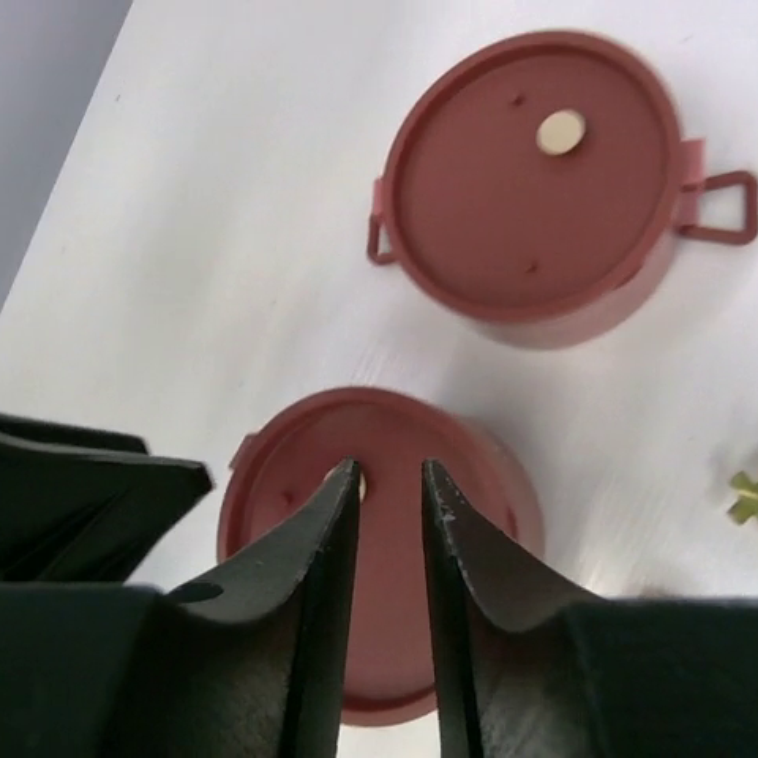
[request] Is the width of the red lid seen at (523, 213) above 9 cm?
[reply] Yes
